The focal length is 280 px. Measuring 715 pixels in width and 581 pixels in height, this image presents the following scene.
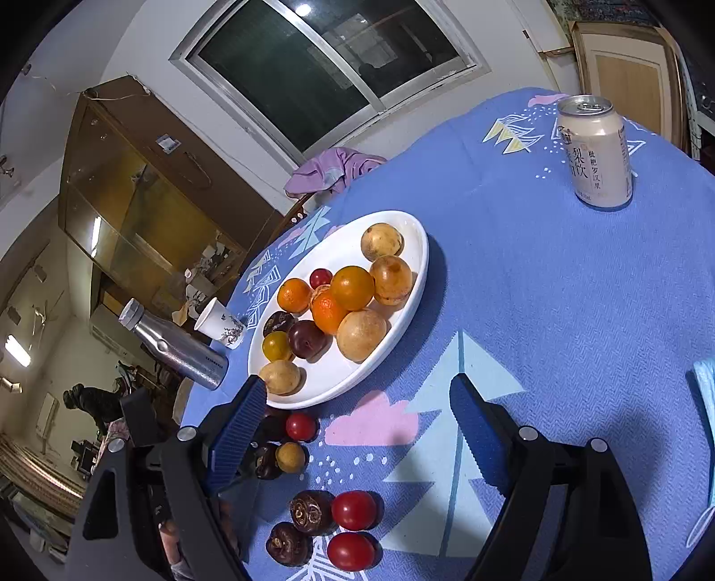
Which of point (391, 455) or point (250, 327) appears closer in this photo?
point (391, 455)

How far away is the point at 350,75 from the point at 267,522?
1.540 meters

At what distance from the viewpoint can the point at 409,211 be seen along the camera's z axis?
0.353 m

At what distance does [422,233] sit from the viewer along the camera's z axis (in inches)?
9.42

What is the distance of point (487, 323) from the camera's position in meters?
0.189

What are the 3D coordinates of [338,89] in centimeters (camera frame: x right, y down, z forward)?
(-10.6, -109.7, 108.2)

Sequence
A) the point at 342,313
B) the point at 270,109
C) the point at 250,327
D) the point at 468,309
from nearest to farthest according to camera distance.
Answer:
the point at 468,309
the point at 342,313
the point at 250,327
the point at 270,109

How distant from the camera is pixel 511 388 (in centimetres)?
15.0

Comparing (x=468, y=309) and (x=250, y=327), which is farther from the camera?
(x=250, y=327)

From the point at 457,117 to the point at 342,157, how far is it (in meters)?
0.642

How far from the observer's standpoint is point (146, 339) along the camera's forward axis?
355 millimetres

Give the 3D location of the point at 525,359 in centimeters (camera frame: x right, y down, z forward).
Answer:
(10.9, 3.6, 15.5)

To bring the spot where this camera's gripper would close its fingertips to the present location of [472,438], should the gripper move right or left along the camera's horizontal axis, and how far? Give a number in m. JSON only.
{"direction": "right", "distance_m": 0.041}

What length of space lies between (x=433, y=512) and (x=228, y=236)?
128.9 centimetres

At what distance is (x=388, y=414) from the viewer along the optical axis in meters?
0.198

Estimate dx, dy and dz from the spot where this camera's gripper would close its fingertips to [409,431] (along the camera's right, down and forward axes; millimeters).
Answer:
(34, 53, 50)

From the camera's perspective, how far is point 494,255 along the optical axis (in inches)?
8.66

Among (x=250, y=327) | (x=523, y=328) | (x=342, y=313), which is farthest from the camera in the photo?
(x=250, y=327)

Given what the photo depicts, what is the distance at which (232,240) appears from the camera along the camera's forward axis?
116.5cm

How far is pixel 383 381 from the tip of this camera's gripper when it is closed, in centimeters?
9.7

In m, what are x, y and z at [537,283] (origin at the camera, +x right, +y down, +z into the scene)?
(0.135, -0.016, 0.177)

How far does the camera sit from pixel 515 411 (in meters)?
0.138

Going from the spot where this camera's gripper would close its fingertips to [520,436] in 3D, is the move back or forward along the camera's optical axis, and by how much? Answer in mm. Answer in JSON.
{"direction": "back", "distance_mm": 60}

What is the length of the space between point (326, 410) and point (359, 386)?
41 millimetres

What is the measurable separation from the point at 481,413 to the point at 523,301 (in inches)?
5.08

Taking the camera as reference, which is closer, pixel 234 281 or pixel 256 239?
pixel 234 281

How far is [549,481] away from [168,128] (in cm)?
166.5
